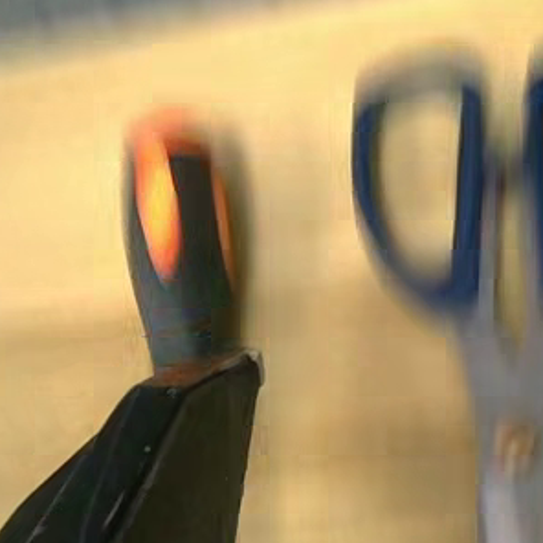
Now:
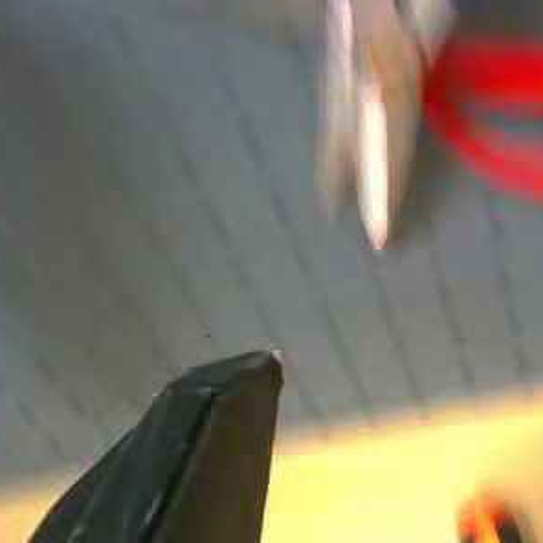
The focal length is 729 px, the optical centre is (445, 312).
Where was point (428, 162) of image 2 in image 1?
out of view
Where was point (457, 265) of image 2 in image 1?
out of view
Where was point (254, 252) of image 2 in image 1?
out of view
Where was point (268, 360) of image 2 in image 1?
on the gripper
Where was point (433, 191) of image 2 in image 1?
out of view
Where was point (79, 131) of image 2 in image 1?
out of view
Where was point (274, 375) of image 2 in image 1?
on the gripper
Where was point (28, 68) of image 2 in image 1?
out of view
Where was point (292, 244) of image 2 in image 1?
out of view
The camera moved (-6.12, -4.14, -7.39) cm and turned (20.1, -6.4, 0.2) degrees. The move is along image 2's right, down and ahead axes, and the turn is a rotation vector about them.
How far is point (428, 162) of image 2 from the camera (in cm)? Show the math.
Same point in image 1: out of view, so can't triangulate
Depth by eye ≈ 25.4 cm
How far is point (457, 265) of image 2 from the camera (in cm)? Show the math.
Same point in image 1: out of view, so can't triangulate
Depth by eye ≈ 28.9 cm
